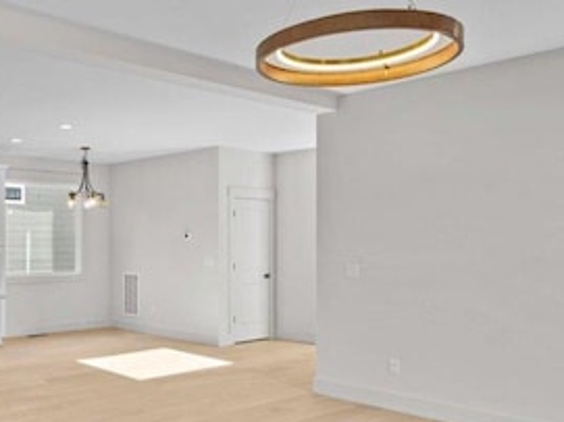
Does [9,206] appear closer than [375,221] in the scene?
No

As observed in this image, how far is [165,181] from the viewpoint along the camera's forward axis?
370 inches

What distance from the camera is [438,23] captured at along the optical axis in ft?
8.45

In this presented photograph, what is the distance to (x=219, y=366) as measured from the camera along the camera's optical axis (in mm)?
7126

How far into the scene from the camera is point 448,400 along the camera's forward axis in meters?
5.37

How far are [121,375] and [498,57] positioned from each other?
4.47 metres

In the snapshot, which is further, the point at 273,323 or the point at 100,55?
the point at 273,323

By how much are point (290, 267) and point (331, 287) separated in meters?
3.39

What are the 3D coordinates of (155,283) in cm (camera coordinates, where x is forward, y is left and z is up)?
(947, 197, -113)

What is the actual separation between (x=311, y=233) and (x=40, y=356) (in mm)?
4163

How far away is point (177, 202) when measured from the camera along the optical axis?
921cm

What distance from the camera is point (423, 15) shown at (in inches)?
101

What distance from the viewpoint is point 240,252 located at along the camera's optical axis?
9.03m

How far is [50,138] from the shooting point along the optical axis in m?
7.54

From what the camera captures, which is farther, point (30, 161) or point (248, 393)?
point (30, 161)

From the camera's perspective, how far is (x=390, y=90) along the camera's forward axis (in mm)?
5781

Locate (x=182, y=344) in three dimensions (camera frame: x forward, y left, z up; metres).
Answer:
(8.67, 1.41, -1.88)

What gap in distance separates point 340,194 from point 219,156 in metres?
3.04

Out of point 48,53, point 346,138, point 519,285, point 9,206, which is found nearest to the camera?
point 48,53

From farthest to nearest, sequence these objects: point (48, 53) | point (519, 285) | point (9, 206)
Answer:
point (9, 206), point (519, 285), point (48, 53)

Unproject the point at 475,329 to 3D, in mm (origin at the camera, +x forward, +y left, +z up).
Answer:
(5264, -1421, -927)

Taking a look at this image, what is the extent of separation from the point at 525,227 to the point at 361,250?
4.46 feet

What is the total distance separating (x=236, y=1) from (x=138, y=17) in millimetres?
608
